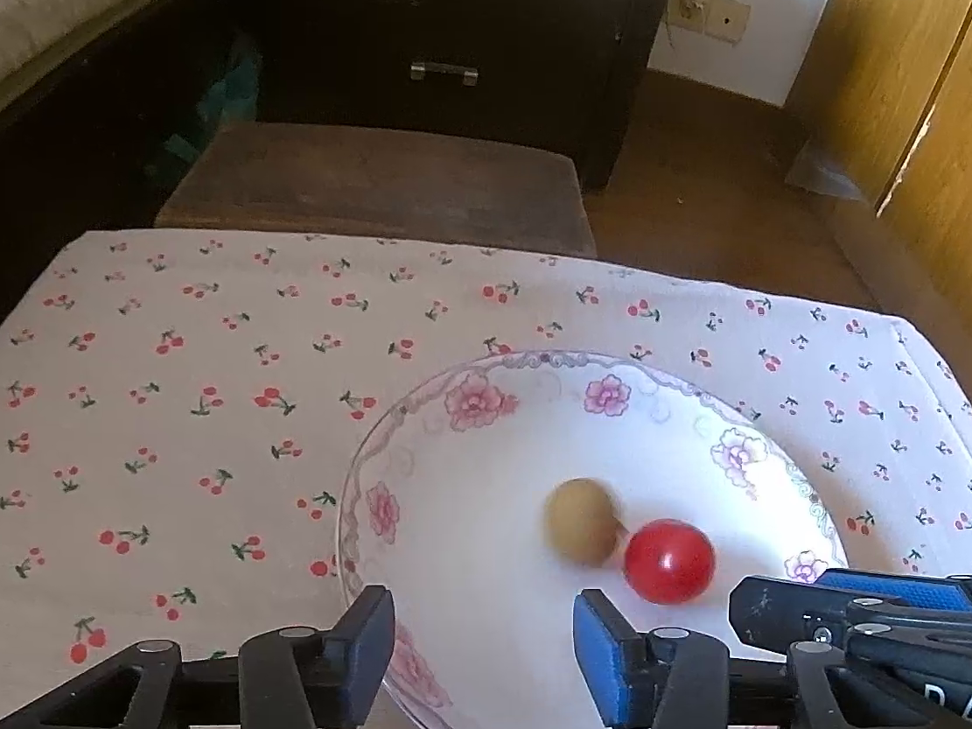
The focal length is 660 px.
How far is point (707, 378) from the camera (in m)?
0.33
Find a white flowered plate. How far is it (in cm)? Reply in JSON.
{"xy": [448, 482], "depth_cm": 24.2}
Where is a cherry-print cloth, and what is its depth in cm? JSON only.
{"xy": [132, 466], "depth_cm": 23.3}
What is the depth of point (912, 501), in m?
0.29
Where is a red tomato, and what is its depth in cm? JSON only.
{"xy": [667, 554], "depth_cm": 21.4}
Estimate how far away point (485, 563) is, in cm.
23.0
